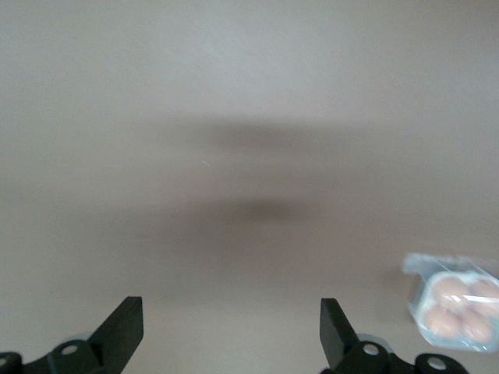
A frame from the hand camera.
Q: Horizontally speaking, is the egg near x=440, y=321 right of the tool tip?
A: yep
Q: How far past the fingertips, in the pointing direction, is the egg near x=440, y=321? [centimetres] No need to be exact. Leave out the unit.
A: 24
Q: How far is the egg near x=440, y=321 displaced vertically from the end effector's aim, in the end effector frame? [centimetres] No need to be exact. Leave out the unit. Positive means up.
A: -14
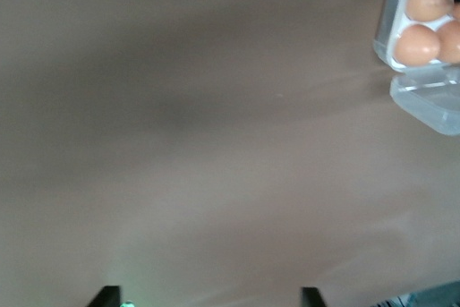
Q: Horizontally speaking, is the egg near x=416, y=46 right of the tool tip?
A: yep
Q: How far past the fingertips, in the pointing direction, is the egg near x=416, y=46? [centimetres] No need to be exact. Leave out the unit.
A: 20
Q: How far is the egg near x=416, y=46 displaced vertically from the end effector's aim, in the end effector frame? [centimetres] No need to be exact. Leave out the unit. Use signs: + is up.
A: +17
